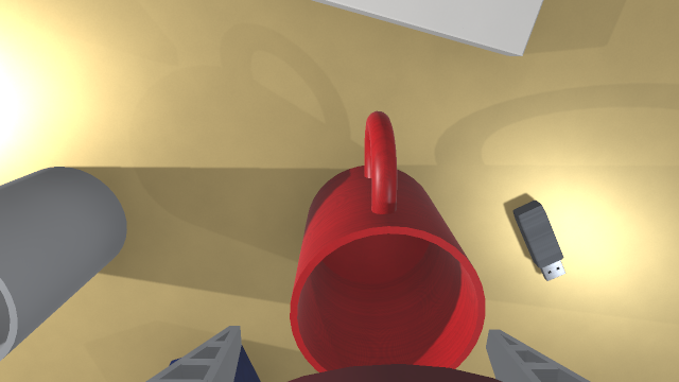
Is the camera more than 40 centimeters away from the USB stick located at column 540, row 239? (yes/no) no
Tell me the distance from the camera to the mug located at column 382, row 274. Measure in cm. about 25.8 centimeters
Tell me: point column 551, row 39 or point column 214, row 307, which is nearer the camera? point column 551, row 39
